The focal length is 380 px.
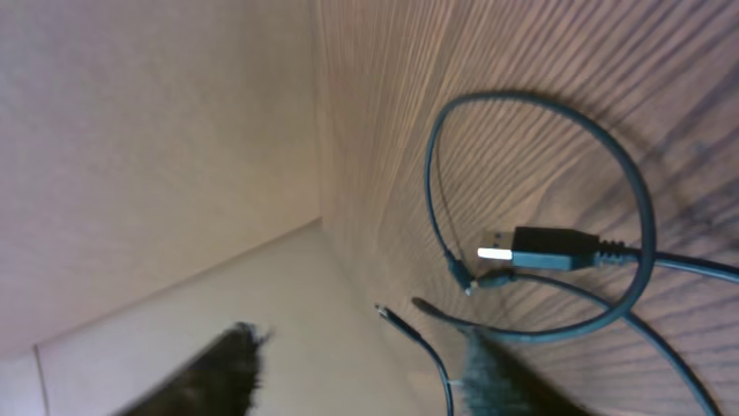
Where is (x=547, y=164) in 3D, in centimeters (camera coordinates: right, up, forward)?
(8.4, 1.9, 17.1)

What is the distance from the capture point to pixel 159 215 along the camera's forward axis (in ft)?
1.681

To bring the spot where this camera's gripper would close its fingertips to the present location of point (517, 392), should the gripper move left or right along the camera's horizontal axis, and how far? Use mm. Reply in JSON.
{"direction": "right", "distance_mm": 28}

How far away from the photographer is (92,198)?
0.415 m

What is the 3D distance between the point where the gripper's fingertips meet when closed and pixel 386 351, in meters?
0.809

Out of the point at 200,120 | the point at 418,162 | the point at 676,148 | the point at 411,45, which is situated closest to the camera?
the point at 676,148

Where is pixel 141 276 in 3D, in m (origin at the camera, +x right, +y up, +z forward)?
(-0.395, -0.124, 0.653)

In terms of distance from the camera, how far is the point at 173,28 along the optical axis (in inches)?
11.52

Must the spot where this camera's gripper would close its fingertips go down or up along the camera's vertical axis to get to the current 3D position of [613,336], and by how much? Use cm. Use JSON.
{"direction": "down", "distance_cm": 3.0}

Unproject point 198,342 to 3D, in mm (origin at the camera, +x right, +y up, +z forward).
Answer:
(-358, -290, 793)

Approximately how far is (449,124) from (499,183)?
4.7 cm

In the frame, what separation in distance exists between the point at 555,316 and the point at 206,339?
768 millimetres

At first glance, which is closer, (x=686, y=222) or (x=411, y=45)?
(x=686, y=222)

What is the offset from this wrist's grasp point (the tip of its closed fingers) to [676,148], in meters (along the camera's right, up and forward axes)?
(0.101, 0.054, 0.025)

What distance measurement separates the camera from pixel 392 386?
2.701 ft

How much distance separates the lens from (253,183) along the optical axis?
56.2 cm

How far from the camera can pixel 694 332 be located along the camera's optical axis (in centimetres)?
14.4

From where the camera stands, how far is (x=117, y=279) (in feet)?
2.007

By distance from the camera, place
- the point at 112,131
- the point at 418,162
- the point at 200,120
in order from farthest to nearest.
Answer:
the point at 200,120
the point at 112,131
the point at 418,162

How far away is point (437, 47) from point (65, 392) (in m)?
0.937

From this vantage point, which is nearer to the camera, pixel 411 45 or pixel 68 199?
pixel 411 45

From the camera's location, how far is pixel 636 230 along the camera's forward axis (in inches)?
5.77

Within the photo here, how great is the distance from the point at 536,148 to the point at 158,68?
0.306 m

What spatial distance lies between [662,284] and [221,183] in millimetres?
493

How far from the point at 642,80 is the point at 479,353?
4.04 inches

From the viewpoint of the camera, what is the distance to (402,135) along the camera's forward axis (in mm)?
291

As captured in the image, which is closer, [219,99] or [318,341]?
[219,99]
